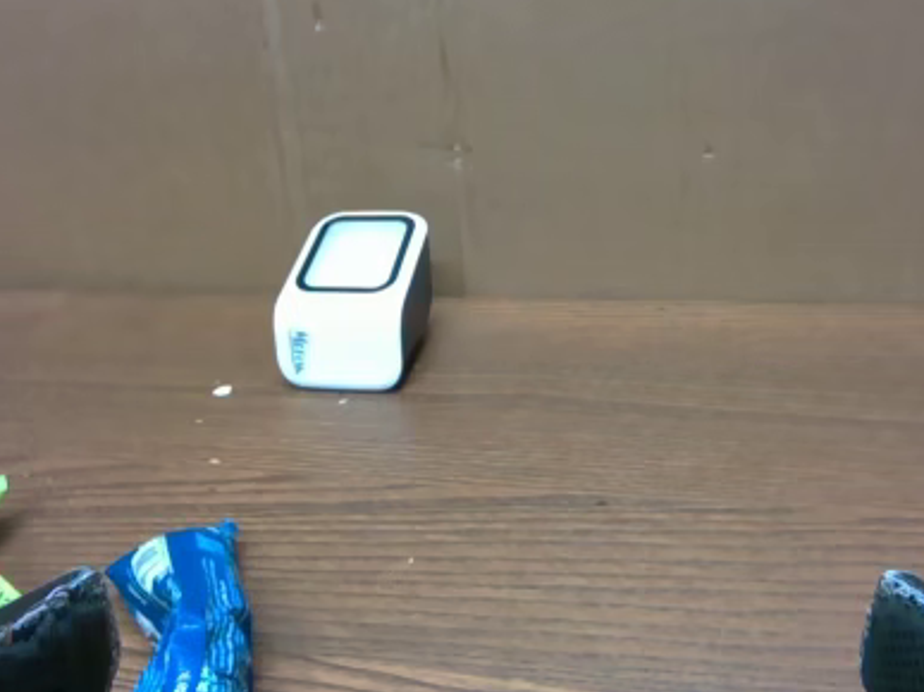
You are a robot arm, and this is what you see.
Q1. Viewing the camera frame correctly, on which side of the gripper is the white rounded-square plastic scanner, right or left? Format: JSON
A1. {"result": "left"}

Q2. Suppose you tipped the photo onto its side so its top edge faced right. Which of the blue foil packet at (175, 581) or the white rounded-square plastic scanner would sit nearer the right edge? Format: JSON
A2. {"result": "the white rounded-square plastic scanner"}

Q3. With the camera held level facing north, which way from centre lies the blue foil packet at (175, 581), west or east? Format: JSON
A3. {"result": "west"}

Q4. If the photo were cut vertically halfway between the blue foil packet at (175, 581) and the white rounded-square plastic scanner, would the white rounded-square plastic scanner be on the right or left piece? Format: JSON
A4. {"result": "right"}

